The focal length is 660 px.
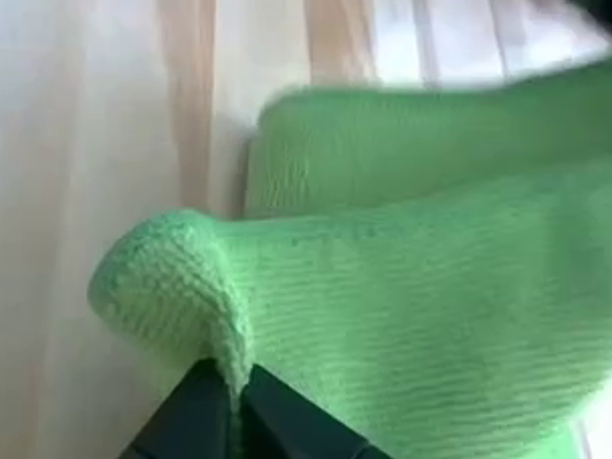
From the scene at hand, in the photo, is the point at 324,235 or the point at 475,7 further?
the point at 475,7

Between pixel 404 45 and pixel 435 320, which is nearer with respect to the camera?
pixel 435 320

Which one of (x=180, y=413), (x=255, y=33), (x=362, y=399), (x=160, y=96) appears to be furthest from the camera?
(x=255, y=33)

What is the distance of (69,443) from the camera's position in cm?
14.3

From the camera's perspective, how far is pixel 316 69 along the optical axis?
26.8 centimetres

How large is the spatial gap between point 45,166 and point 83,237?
2.2 centimetres

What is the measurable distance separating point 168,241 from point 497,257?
80 mm

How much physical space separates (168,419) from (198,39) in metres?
0.176

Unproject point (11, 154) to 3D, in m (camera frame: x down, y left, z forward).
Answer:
(-0.020, 0.076, 0.162)

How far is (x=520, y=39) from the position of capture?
1.346 feet

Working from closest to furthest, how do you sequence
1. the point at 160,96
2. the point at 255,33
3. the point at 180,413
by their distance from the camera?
the point at 180,413, the point at 160,96, the point at 255,33

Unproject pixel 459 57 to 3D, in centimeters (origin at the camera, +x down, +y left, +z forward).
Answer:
(-8.4, -7.3, 35.2)

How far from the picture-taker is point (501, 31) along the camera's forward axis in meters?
0.399

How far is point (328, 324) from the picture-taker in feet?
0.489

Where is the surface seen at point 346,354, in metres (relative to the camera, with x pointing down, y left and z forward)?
(0.028, -0.008, 0.147)

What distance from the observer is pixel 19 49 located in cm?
17.7

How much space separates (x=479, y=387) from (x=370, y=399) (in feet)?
0.073

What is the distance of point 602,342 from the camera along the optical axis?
15.2cm

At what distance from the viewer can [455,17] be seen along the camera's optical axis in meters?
0.368

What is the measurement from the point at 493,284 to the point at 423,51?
0.654 feet

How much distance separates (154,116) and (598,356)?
0.441 feet

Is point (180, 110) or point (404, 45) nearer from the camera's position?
point (180, 110)

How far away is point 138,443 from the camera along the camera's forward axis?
0.071 m
